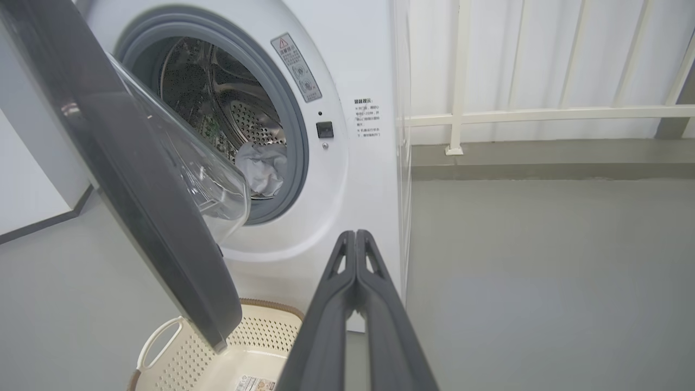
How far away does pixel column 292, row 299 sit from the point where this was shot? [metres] The camera is 0.53 metres from pixel column 292, row 299.
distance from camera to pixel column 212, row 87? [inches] Its depth is about 26 inches.
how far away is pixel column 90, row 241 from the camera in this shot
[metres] About 1.04 metres.
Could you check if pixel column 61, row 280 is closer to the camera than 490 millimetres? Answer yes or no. no
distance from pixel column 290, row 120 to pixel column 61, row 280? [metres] I get 1.09 metres.
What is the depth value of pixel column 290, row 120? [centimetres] 35 centimetres.
